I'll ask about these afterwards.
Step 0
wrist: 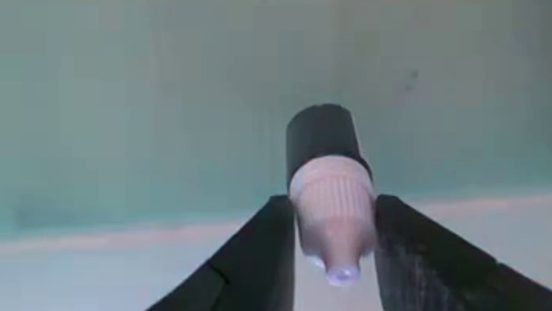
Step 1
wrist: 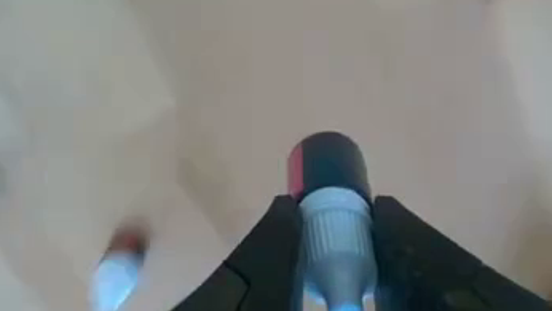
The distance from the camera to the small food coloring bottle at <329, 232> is 0.09 m.
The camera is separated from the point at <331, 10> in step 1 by 0.22 m.
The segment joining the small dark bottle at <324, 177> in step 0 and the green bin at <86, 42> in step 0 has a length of 0.07 m.
